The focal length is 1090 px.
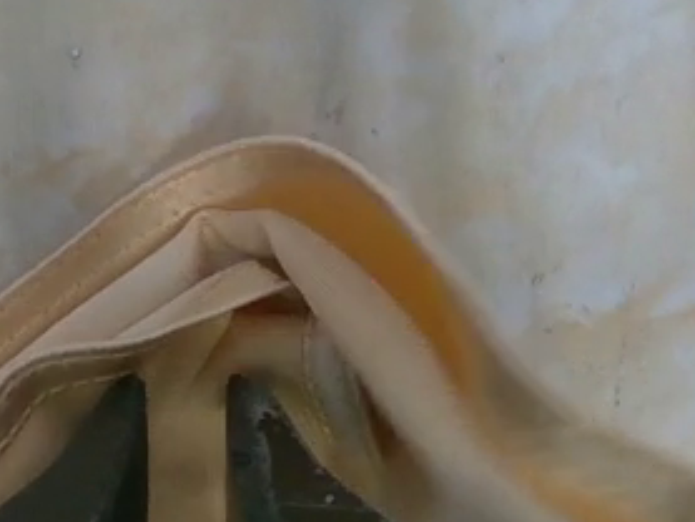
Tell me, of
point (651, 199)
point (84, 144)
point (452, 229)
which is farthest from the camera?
point (651, 199)

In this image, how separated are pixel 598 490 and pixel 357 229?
0.080 m

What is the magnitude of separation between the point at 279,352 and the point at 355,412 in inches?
0.61

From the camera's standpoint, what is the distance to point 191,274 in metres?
0.154

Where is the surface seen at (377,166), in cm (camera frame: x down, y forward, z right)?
(-1.5, 17.2, 0.4)

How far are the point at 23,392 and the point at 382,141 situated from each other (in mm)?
68

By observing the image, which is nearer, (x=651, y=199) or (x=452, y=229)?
(x=452, y=229)

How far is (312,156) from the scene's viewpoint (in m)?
0.164

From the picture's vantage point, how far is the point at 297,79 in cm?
16.2

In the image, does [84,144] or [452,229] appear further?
[452,229]

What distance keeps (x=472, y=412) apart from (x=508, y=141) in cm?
4.6

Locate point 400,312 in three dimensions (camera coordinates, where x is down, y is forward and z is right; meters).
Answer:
(0.008, 0.175, 0.008)

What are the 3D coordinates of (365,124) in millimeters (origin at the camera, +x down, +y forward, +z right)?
(-21, 170, 2)

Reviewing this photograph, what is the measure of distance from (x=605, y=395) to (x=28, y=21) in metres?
0.128

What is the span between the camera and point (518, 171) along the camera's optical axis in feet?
0.620

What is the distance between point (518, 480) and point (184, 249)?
8.3cm

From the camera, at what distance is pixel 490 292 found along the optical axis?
19.0 cm

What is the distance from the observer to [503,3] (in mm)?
181

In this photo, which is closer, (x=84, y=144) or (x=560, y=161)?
(x=84, y=144)

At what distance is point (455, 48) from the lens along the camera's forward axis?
0.177 metres

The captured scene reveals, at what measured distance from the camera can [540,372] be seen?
20.0 cm

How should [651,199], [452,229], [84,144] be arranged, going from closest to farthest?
[84,144], [452,229], [651,199]

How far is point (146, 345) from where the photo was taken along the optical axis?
149 millimetres
